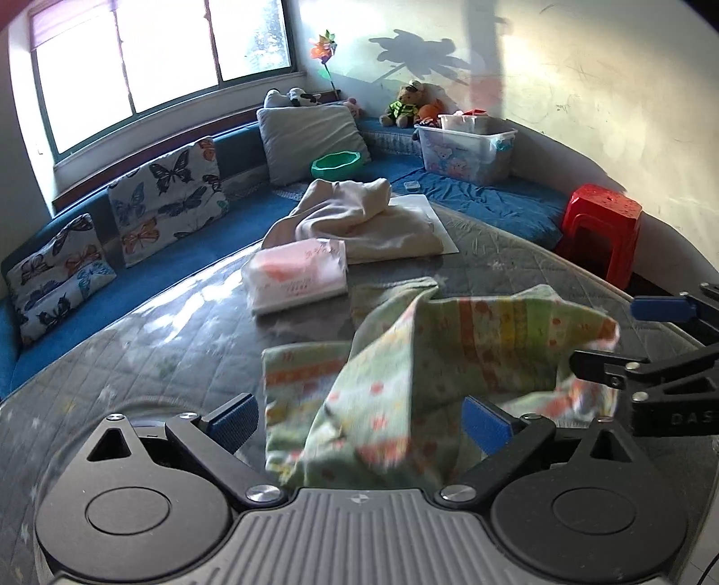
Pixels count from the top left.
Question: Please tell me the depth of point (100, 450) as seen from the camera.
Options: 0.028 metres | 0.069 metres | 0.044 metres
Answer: 0.069 metres

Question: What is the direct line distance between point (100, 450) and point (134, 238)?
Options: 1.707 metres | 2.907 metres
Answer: 1.707 metres

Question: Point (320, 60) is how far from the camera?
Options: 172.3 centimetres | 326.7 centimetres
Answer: 172.3 centimetres

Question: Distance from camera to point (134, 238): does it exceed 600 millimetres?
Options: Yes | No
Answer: Yes

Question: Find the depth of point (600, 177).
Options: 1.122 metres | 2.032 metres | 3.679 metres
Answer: 1.122 metres

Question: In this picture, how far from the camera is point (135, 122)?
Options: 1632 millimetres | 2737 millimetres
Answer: 1632 millimetres

